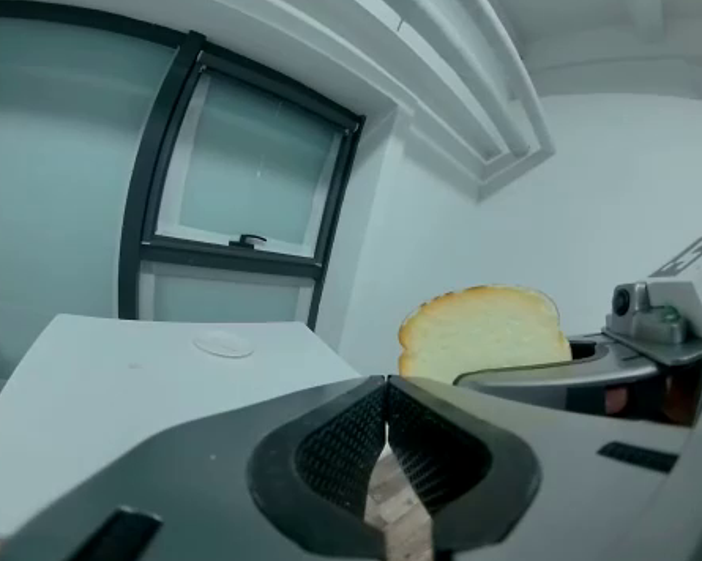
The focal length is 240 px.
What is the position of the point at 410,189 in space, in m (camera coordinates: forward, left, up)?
(1.181, -0.315, 0.485)

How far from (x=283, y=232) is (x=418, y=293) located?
87.8 centimetres

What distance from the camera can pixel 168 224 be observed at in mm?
884

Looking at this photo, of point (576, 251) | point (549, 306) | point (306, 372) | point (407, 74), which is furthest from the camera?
point (576, 251)

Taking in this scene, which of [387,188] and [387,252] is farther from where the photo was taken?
[387,252]

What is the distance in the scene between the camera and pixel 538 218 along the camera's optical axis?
121.9 centimetres

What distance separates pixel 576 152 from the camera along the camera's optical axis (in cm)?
98.1

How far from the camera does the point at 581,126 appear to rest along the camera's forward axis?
0.926 metres

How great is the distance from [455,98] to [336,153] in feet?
2.402

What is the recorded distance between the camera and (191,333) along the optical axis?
24.45 inches

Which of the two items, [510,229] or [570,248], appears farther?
[510,229]

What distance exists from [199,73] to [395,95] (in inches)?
34.04

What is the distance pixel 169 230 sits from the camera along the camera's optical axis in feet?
2.934

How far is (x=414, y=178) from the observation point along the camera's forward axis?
3.855 ft

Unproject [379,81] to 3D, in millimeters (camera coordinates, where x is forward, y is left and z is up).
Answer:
(834, -103, 877)

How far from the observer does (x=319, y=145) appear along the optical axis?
1.125 meters

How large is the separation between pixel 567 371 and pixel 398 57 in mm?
1303

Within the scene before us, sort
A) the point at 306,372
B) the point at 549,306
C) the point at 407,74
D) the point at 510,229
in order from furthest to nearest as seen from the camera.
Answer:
the point at 510,229 → the point at 407,74 → the point at 306,372 → the point at 549,306

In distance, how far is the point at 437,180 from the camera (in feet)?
4.195

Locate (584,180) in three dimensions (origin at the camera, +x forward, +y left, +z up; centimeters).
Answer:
(96.7, -141.5, 59.0)

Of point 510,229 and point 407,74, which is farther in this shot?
point 510,229

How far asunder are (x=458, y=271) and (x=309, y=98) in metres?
1.460

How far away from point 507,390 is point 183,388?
558 mm
